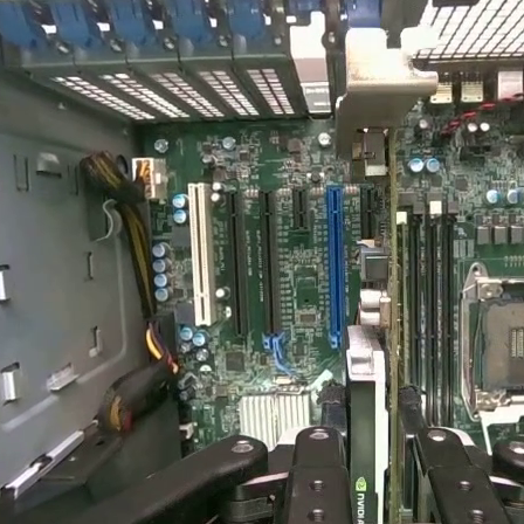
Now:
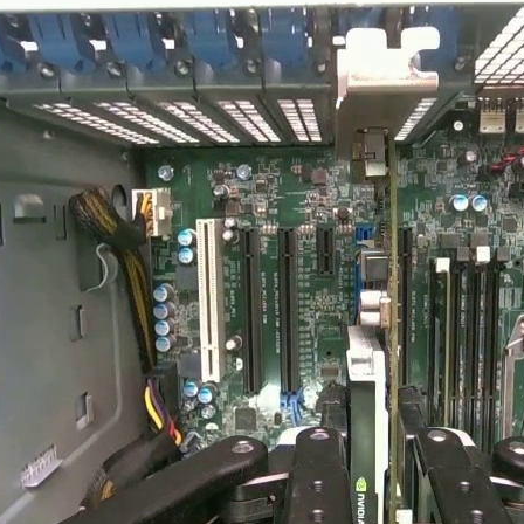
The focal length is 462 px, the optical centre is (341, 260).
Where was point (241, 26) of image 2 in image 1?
[214, 9]
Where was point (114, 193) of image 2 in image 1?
[117, 160]
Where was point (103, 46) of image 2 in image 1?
[107, 27]
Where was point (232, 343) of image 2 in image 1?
[221, 291]
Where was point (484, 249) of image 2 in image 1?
[437, 204]
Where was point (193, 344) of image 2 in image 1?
[188, 295]
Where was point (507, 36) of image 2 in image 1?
[431, 14]
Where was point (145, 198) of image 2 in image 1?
[144, 165]
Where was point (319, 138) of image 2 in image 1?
[292, 111]
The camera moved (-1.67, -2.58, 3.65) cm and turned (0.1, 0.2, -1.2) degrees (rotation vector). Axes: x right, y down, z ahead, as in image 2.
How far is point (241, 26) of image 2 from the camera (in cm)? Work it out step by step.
Match in image 1: (214, 9)
Lens distortion: small
Corrected for the turn = (214, 9) rotated by (-0.1, -0.2, 1.2) degrees = (218, 7)
Shift in x = 218 − 241 = -23 px
Pixels from centre = 218 − 341 = -123 px
Depth = (focal length × move right − pixels from centre × move ahead) / shift = (462 × (-1.67) − (-123) × 3.65) / (-23) = (-771.54 − (-448.95)) / (-23) = -322.59 / (-23) = 14.0 cm
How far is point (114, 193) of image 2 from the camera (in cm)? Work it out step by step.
Match in image 1: (117, 160)
Lens distortion: small
Corrected for the turn = (117, 160) rotated by (-0.1, -0.2, 1.2) degrees = (117, 156)
Shift in y = 156 − 193 = -37 px
Pixels from centre = 156 − 260 = -104 px
Depth = (focal length × move down − pixels from centre × move ahead) / shift = (462 × (-2.58) − (-104) × 3.65) / (-37) = (-1191.96 − (-379.6)) / (-37) = -812.36 / (-37) = 22.0 cm
